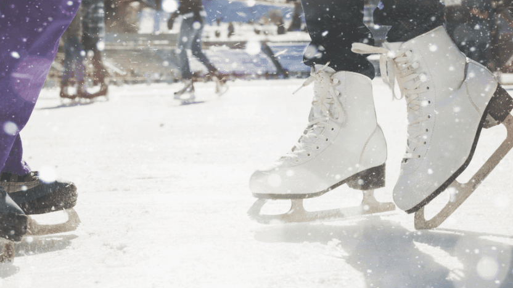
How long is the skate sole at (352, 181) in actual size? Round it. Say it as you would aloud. twenty-six centimetres
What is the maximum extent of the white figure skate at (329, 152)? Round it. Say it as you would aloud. thirty-two centimetres
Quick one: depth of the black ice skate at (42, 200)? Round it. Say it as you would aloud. one hundred one centimetres
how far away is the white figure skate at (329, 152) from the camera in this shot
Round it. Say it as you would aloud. one hundred nine centimetres
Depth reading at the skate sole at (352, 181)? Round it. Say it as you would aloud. one hundred ten centimetres
